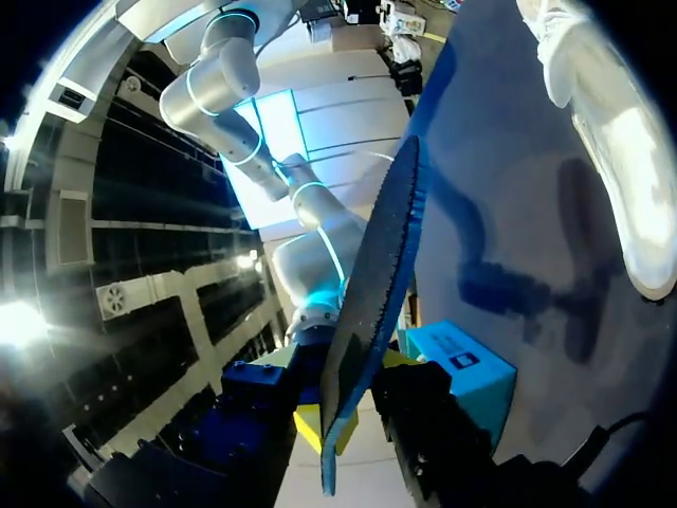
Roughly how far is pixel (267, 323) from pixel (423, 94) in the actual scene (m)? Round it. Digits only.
6.4
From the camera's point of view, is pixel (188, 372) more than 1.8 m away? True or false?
true
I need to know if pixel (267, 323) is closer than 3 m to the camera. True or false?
false
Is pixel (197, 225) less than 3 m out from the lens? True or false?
false
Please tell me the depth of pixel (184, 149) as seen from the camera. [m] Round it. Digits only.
3.7
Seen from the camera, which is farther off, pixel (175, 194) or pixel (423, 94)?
pixel (175, 194)
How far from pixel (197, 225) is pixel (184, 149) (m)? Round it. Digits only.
1.8
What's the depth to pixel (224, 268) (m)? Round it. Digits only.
4.8
